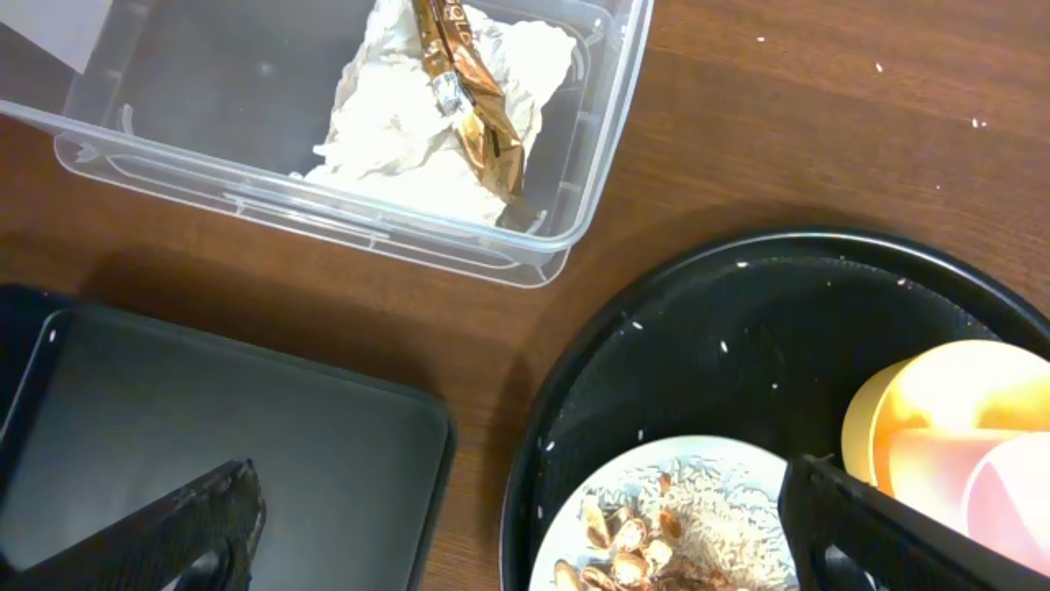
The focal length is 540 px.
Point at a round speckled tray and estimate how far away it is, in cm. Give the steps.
Position in the image: (734, 347)
Edges: (516, 460), (967, 266)
Apparent size = sqrt((967 - 516)^2 + (460 - 266)^2) = 491 px
Real size: about 28.7 cm
Depth = focal length * real size / apparent size = 540 * 28.7 / 491 = 31.6 cm
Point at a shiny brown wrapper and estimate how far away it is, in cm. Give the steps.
Position in the image: (468, 92)
Edges: (458, 120), (504, 99)
Apparent size = sqrt((504 - 458)^2 + (120 - 99)^2) = 51 px
Real size: about 2.9 cm
Depth = focal length * real size / apparent size = 540 * 2.9 / 51 = 30.7 cm
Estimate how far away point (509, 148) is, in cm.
28.5
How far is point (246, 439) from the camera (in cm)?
30.7
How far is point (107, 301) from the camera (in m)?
0.318
